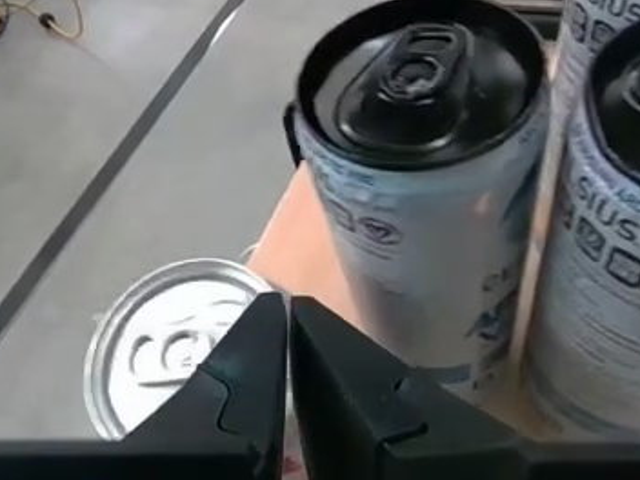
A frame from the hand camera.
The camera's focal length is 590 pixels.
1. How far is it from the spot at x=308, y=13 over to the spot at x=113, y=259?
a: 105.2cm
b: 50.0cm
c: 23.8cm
a
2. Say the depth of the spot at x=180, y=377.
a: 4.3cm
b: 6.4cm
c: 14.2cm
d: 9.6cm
c
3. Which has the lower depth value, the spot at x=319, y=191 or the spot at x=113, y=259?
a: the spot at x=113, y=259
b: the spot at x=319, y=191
b
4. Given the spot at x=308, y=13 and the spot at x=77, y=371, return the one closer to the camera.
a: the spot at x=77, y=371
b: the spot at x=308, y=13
a
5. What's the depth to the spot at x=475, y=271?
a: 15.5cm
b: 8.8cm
a
